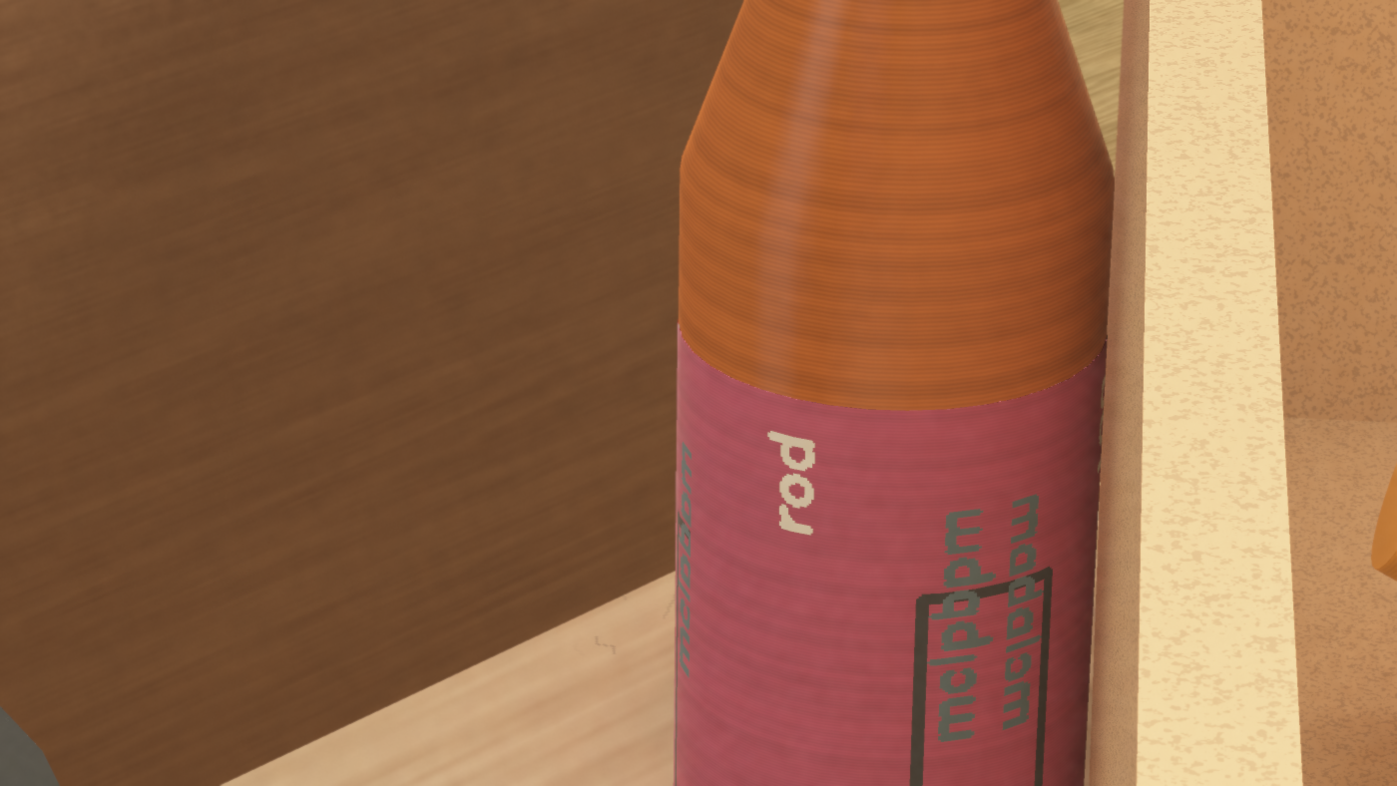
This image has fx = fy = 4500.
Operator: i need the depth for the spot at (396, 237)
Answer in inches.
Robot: about 46.4 inches
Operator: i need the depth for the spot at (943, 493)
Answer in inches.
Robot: about 24.0 inches
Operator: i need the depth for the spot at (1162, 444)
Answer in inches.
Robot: about 13.5 inches
